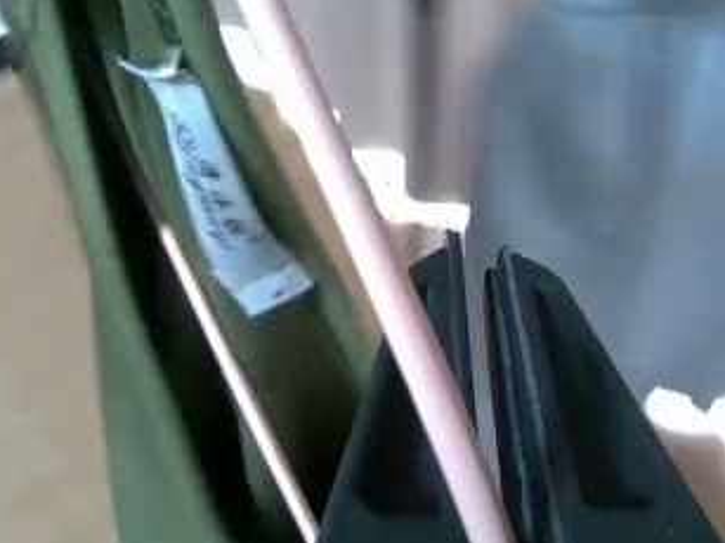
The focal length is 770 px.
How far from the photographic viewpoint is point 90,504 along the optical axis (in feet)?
3.900

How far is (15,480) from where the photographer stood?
1221 mm

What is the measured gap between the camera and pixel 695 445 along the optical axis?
1095 millimetres

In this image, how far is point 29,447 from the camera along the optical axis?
124.9cm

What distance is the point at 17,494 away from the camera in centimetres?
120.8

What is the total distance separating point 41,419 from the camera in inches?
50.14

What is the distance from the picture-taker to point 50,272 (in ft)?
4.688
